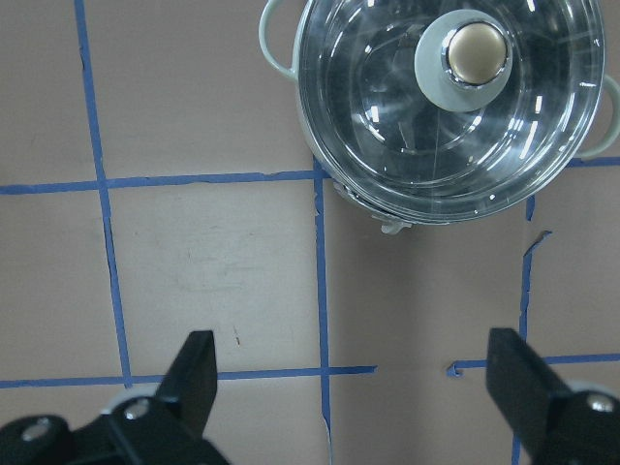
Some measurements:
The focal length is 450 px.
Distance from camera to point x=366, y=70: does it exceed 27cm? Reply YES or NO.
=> YES
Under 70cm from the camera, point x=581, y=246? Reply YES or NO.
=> YES
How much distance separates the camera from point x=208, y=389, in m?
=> The camera is 0.136m from point x=208, y=389.
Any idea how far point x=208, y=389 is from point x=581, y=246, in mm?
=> Best guess: 508mm.
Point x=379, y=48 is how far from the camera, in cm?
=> It's roughly 41.5cm from the lens.
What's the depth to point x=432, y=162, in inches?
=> 17.4in, roughly.
